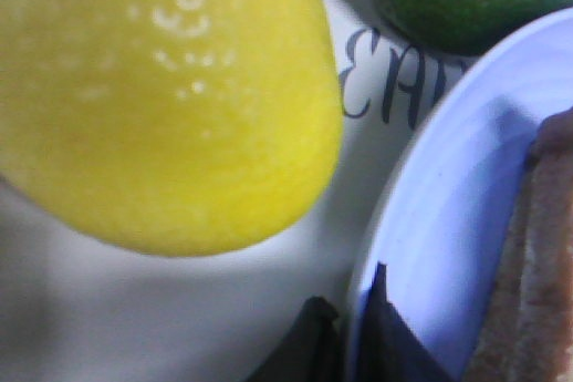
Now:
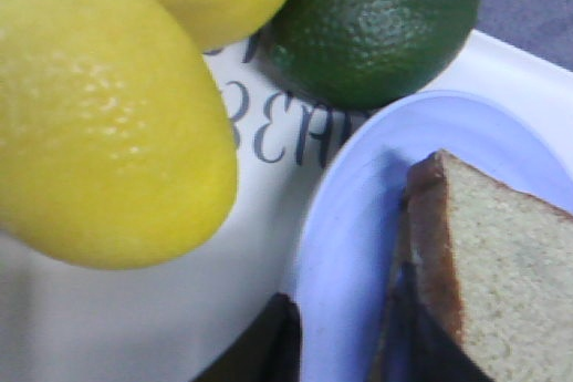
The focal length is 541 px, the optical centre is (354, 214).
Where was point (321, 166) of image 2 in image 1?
[410, 127]
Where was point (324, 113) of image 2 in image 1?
[416, 59]
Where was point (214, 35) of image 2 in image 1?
out of view
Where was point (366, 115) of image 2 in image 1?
[464, 66]
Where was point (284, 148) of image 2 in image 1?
[369, 101]
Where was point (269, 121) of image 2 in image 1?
[352, 64]
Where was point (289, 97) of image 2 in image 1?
[376, 36]
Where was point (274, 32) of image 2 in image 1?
out of view
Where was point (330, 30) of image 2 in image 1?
out of view
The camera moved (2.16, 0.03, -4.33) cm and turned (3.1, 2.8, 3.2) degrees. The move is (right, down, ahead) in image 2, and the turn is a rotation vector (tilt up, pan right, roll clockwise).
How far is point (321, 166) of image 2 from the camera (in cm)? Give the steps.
Same point in image 1: (410, 127)
Lens distortion: small
Without the rotation = (410, 127) rotated by (-3.1, -2.8, -3.2) degrees = (379, 155)
Parallax in x = 379 - 321 = 58 px
Pixels from centre = 379 - 354 = 25 px
Depth = (focal length * move right - pixels from centre * move ahead) / parallax = (541 * 2.16 - 25 * (-4.33)) / 58 = (1168.56 - (-108.25)) / 58 = 1276.81 / 58 = 22.0 cm
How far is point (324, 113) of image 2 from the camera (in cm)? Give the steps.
Same point in image 1: (416, 59)
Lens distortion: small
Without the rotation = (416, 59) rotated by (-3.1, -2.8, -3.2) degrees = (381, 88)
Parallax in x = 381 - 324 = 57 px
Pixels from centre = 381 - 354 = 27 px
Depth = (focal length * move right - pixels from centre * move ahead) / parallax = (541 * 2.16 - 27 * (-4.33)) / 57 = (1168.56 - (-116.91)) / 57 = 1285.47 / 57 = 22.6 cm
